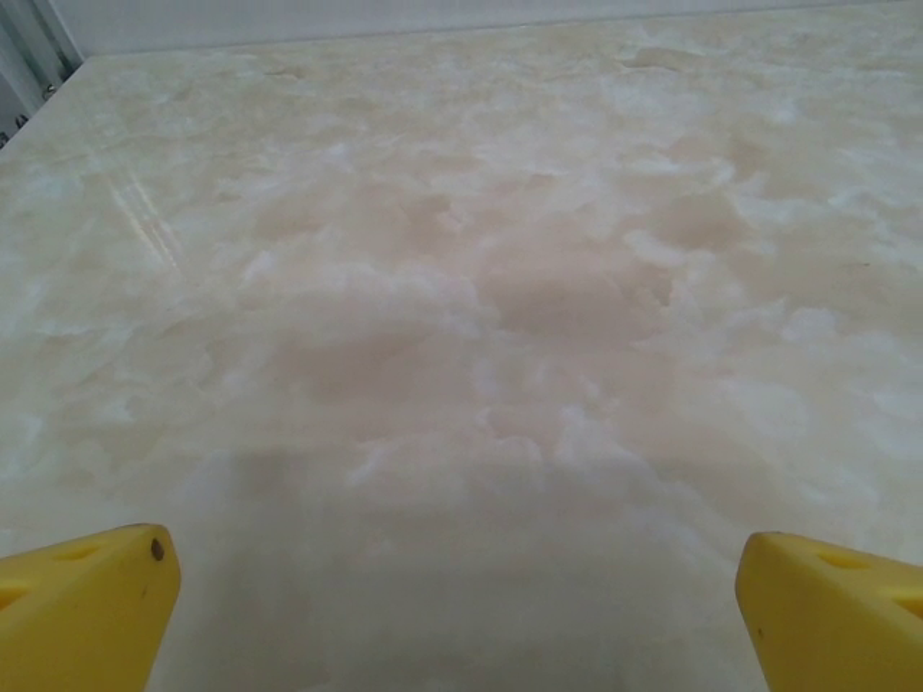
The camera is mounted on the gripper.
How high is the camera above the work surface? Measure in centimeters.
15.1 cm
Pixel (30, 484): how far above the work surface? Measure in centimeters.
0.0 cm
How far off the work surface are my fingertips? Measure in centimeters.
5.7 cm
